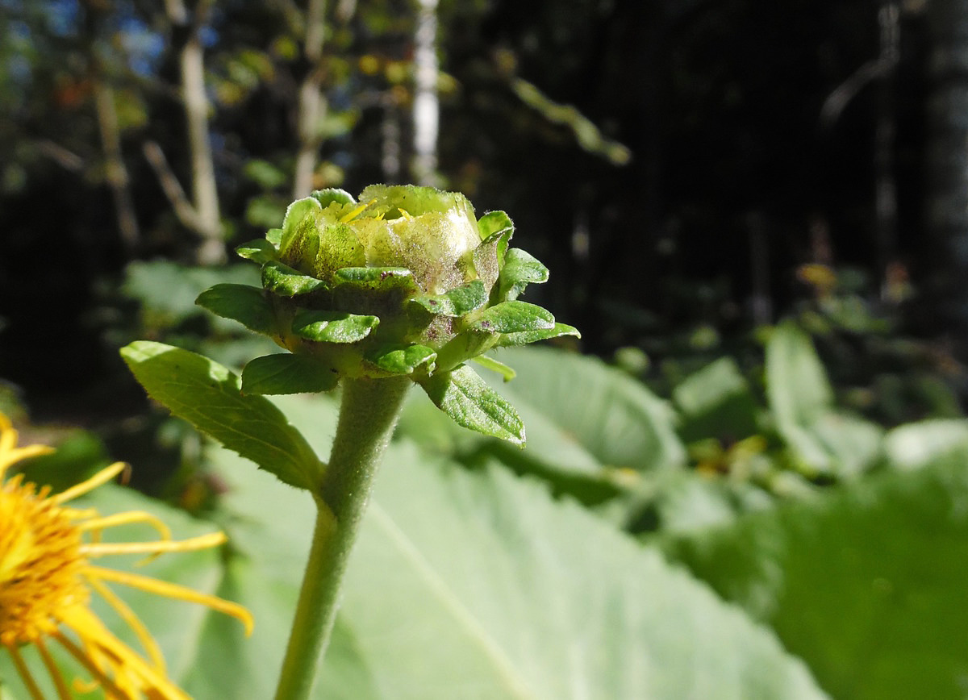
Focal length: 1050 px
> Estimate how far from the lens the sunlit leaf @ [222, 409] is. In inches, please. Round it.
5 inches
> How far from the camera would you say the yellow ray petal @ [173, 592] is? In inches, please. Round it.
5 inches
